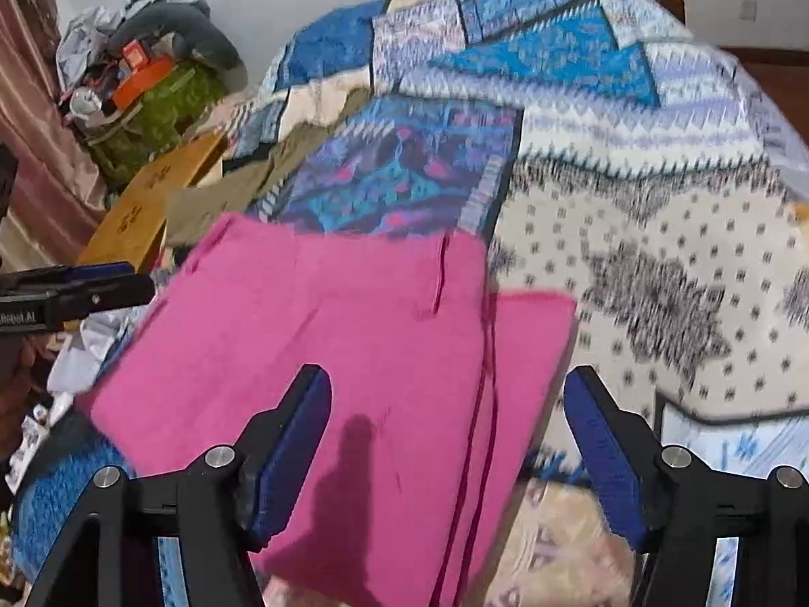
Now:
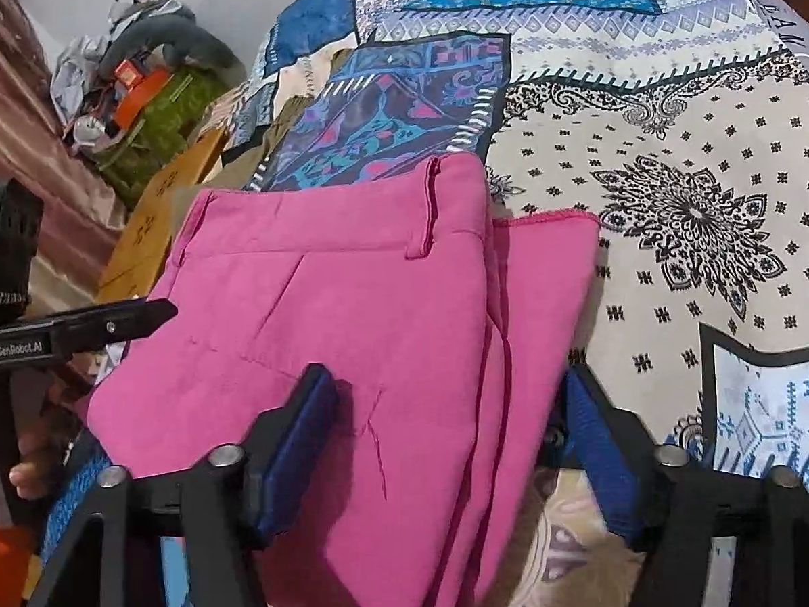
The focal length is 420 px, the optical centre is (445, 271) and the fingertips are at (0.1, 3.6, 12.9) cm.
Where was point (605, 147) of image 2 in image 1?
[595, 230]
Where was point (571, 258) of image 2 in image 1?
[554, 332]
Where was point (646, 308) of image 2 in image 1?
[613, 372]
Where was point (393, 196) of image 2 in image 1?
[408, 260]
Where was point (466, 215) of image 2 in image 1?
[468, 288]
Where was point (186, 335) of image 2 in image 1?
[192, 344]
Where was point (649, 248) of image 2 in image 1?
[622, 324]
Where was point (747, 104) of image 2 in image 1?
[722, 207]
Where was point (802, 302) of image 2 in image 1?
[742, 379]
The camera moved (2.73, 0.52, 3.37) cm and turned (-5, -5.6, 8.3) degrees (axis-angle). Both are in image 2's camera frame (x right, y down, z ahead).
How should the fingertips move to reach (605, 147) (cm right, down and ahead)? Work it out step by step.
Match in image 1: (595, 230)
Lens distortion: too large to triangulate
Estimated depth ≈ 21.9 cm
Right of the camera ≈ 9.1 cm
Down from the camera ≈ -7.0 cm
From the fingertips = (right, down, depth) - fingertips = (9.1, -7.0, 21.9) - (0.1, 3.6, 12.9) = (9.0, -10.6, 9.0) cm
Would closing now pinch that exact spot? no
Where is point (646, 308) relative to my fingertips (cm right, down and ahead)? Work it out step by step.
Match in image 1: (613, 372)
Lens distortion: too large to triangulate
Estimated depth ≈ 13.5 cm
Right of the camera ≈ 7.1 cm
Down from the camera ≈ 1.3 cm
From the fingertips = (right, down, depth) - fingertips = (7.1, 1.3, 13.5) - (0.1, 3.6, 12.9) = (7.0, -2.3, 0.6) cm
Would closing now pinch that exact spot? no
